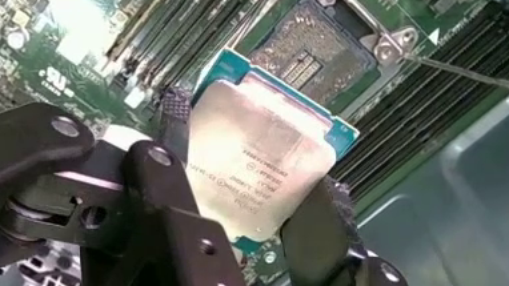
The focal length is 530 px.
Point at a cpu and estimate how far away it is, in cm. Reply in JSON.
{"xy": [268, 156], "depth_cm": 14.6}
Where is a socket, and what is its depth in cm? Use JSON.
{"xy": [315, 37], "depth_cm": 25.9}
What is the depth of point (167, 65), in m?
0.27
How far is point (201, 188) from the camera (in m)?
0.15
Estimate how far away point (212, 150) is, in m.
0.14
